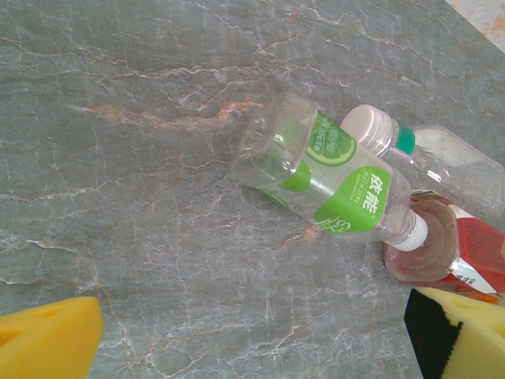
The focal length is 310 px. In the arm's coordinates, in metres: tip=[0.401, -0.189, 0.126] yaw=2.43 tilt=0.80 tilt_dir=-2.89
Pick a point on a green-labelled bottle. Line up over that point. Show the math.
Green-labelled bottle: at (324, 181)
Where the gripper would land: (163, 275)
Offset right in the picture: about 0.081 m
Offset up in the picture: about 0.054 m
Picture right, in the arm's axes = (cos(yaw), sin(yaw)) = (cos(2.43), sin(2.43)) = (-0.757, 0.653)
Picture up, in the arm's axes = (-sin(yaw), cos(yaw)) = (-0.653, -0.757)
Move = offset right * picture right + offset up * picture up = 0.081 * (-0.757, 0.653) + 0.054 * (-0.653, -0.757) = (-0.097, 0.012) m
Target = tip + move = (0.401, -0.189) + (-0.097, 0.012) = (0.304, -0.177) m
Distance to move = sqrt((-0.097)^2 + 0.012^2) = 0.098 m
Lined up before the move (within 0.02 m)? 0.098 >= 0.02, so no
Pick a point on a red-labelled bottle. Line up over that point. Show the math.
Red-labelled bottle: at (465, 249)
Where the gripper would land: (163, 275)
Offset right in the picture: about 0.203 m
Offset up in the picture: about 0.013 m
Picture right, in the arm's axes = (cos(yaw), sin(yaw)) = (cos(2.43), sin(2.43)) = (-0.757, 0.653)
Picture up, in the arm's axes = (-sin(yaw), cos(yaw)) = (-0.653, -0.757)
Move = offset right * picture right + offset up * picture up = 0.203 * (-0.757, 0.653) + 0.013 * (-0.653, -0.757) = (-0.162, 0.123) m
Target = tip + move = (0.401, -0.189) + (-0.162, 0.123) = (0.239, -0.066) m
Distance to move = sqrt((-0.162)^2 + 0.123^2) = 0.203 m
Lined up before the move (within 0.02 m)? 0.203 >= 0.02, so no
